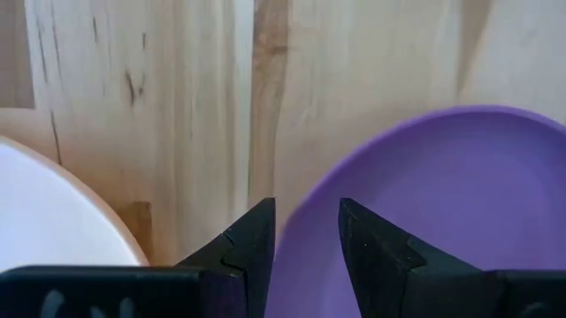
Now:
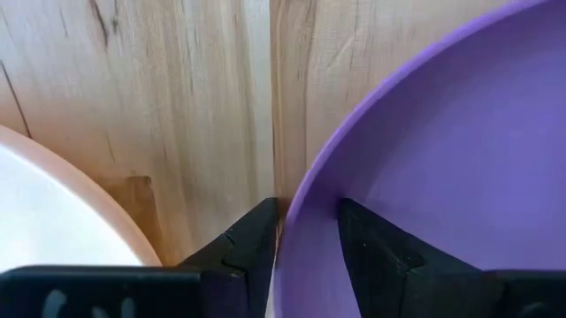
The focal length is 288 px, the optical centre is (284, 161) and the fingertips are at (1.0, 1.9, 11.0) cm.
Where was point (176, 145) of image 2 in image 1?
[174, 177]
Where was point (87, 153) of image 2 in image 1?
[103, 181]
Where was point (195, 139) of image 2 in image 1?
[189, 173]
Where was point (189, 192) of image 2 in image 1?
[180, 215]
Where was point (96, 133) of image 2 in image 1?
[113, 167]
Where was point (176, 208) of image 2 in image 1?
[168, 228]
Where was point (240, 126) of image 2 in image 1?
[224, 164]
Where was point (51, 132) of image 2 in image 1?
[78, 164]
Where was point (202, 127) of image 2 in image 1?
[195, 164]
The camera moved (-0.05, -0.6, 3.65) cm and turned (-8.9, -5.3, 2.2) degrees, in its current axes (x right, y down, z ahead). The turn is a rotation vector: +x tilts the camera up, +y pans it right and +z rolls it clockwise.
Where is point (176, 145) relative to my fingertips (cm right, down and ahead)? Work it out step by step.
Same point in image 1: (174, 177)
Lens distortion: small
With the camera's turn undone = (174, 177) rotated by (8.9, 5.3, -2.2) degrees = (203, 136)
Parallax in x = 203 - 176 = 27 px
Pixels from centre = 203 - 284 = -81 px
Depth = (focal length * move right - pixels from centre * move ahead) / parallax = (288 * (-0.05) - (-81) * 3.65) / 27 = (-14.4 - (-295.65)) / 27 = 281.25 / 27 = 10.4 cm
Right of the camera = (x - centre x) * depth / focal length = (176 - 284) * 10.4 / 288 = -3.9 cm
Down from the camera = (y - centre y) * depth / focal length = (145 - 161) * 10.4 / 288 = -0.6 cm
Offset = (right, down, depth) - fingertips = (-3.9, -0.6, 10.4) - (1.0, 1.9, 11.0) = (-4.9, -2.5, -0.6) cm
Between the fingers? no
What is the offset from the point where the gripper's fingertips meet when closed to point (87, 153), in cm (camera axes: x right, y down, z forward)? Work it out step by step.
Same point in image 1: (103, 181)
Lens distortion: small
With the camera's turn undone = (103, 181) rotated by (8.9, 5.3, -2.2) degrees = (138, 142)
Parallax in x = 138 - 87 = 51 px
Pixels from centre = 138 - 284 = -146 px
Depth = (focal length * move right - pixels from centre * move ahead) / parallax = (288 * (-0.05) - (-146) * 3.65) / 51 = (-14.4 - (-532.9)) / 51 = 518.5 / 51 = 10.2 cm
Right of the camera = (x - centre x) * depth / focal length = (87 - 284) * 10.2 / 288 = -7.0 cm
Down from the camera = (y - centre y) * depth / focal length = (153 - 161) * 10.2 / 288 = -0.3 cm
Offset = (right, down, depth) - fingertips = (-7.0, -0.3, 10.2) - (1.0, 1.9, 11.0) = (-8.0, -2.2, -0.8) cm
Between the fingers? no
